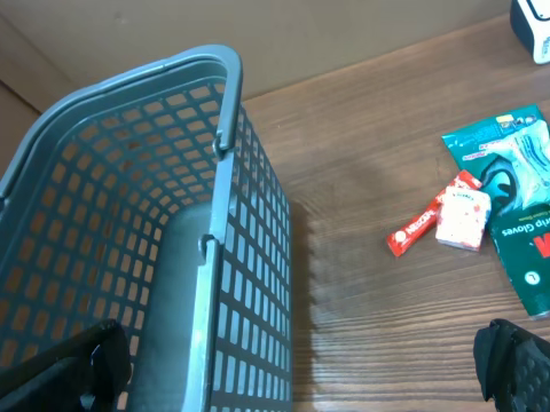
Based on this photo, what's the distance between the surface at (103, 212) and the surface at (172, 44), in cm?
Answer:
about 34.8 centimetres
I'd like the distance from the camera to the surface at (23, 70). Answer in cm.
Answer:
about 68.9 centimetres
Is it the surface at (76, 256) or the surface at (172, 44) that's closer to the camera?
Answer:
the surface at (76, 256)
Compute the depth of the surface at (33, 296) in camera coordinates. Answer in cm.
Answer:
about 44.3 centimetres
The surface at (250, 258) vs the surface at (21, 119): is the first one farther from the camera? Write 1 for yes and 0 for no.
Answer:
0
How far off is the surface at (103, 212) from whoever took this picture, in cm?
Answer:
about 56.7 centimetres
